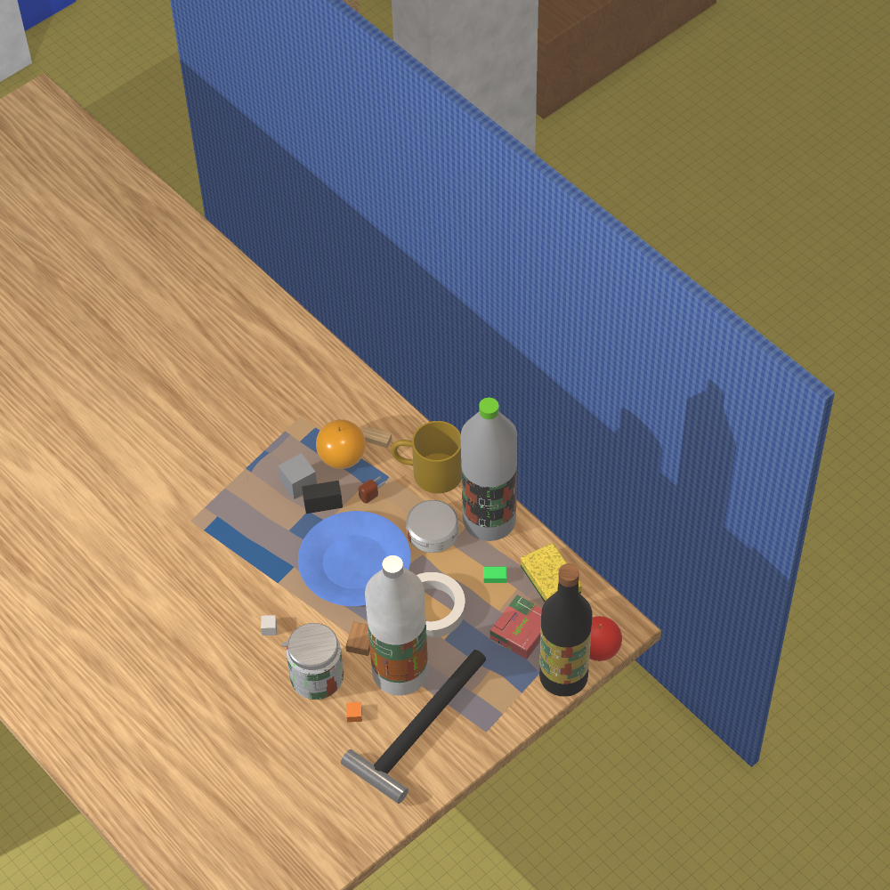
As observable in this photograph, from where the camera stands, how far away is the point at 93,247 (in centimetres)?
398.8

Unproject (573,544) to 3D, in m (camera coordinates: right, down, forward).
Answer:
(0.253, 0.195, 4.365)

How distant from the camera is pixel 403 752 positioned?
3367 mm

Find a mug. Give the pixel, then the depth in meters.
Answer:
[433,457], 3.701 meters

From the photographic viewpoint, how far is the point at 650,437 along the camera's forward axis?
3.852 metres

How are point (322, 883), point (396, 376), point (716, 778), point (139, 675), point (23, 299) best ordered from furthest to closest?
point (396, 376) → point (716, 778) → point (23, 299) → point (139, 675) → point (322, 883)

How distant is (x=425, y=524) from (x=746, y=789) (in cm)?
107.3

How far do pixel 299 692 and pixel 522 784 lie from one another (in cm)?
98.0

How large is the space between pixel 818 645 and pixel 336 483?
51.03 inches

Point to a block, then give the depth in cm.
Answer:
(269,625), 349.6 cm

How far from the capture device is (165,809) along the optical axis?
333.8 centimetres

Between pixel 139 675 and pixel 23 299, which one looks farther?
pixel 23 299

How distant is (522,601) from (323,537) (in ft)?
1.145

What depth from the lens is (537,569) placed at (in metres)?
3.542

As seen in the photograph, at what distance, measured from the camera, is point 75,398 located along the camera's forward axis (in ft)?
12.442

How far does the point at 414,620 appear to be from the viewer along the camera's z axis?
10.765 ft

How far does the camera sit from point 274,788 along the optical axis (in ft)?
11.005

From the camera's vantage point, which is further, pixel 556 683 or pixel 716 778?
pixel 716 778

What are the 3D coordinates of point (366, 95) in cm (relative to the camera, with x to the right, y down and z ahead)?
(-14.0, -62.3, 395.3)
